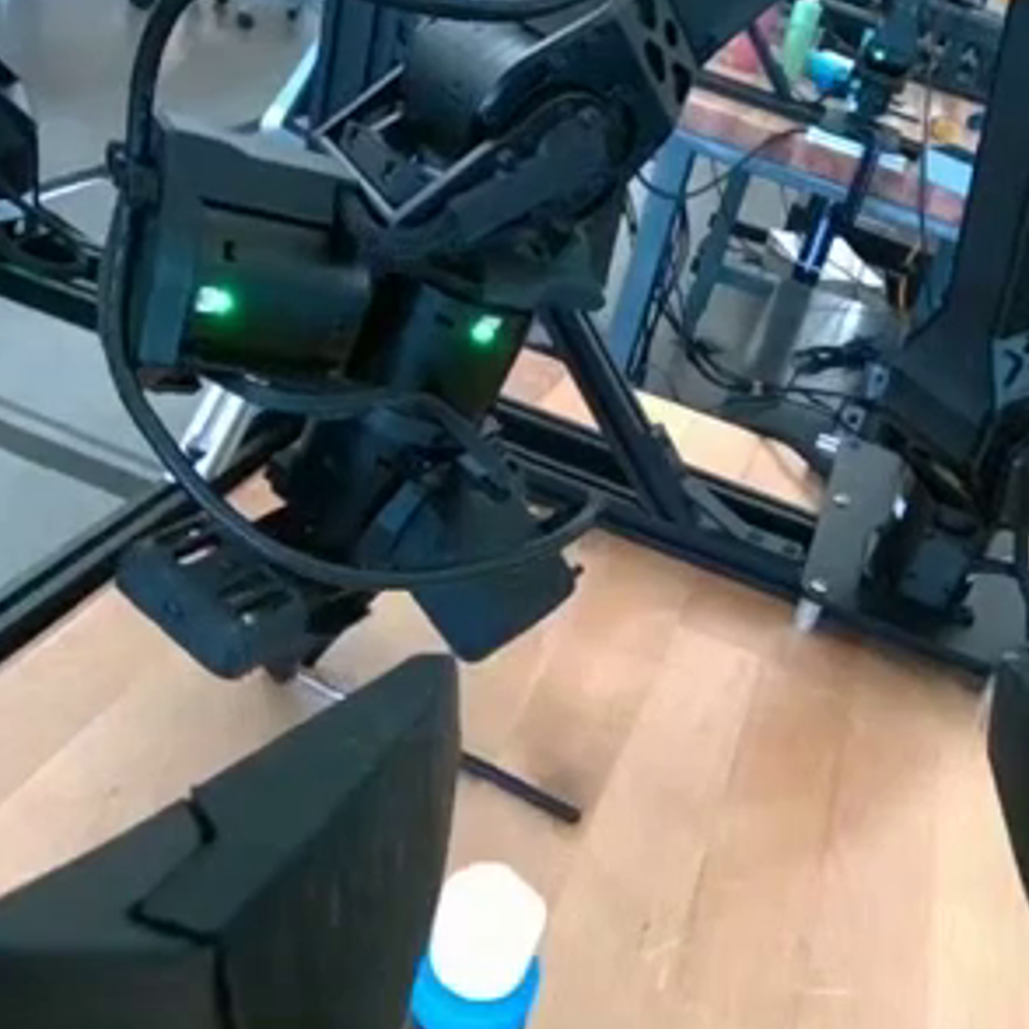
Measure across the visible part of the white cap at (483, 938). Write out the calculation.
True size ≈ 3.2 cm
Endpoints: (465, 994), (507, 868)
Size in pixels = √((507 − 465)² + (994 − 868)²) = 133 px
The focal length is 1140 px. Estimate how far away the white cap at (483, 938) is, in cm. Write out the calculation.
Depth = focal length × true size ÷ size in pixels = 1140 × 3.2 ÷ 133 = 27.4 cm
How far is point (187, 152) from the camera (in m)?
0.299
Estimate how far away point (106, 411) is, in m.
2.123
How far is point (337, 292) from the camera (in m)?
0.339
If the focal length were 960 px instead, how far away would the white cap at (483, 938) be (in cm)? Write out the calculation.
Depth = focal length × true size ÷ size in pixels = 960 × 3.2 ÷ 133 = 23.1 cm
